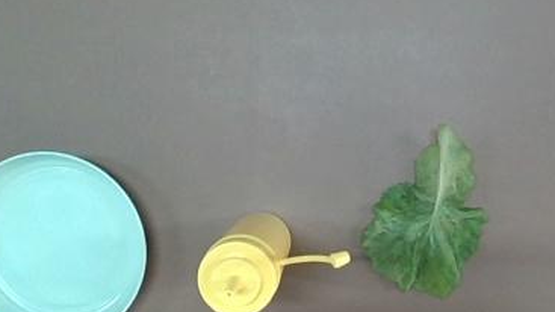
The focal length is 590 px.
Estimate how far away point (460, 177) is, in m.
0.594
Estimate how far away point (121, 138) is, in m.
0.604
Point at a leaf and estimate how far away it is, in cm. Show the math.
Pixel: (425, 226)
Edge pixels: (391, 281), (473, 162)
Size in the image = sqrt((473 - 391)**2 + (281 - 162)**2) = 145 px
True size ~ 14.8 cm
Depth = focal length * true size / size in the image = 590 * 14.8 / 145 = 60.2 cm
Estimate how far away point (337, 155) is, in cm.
60.3
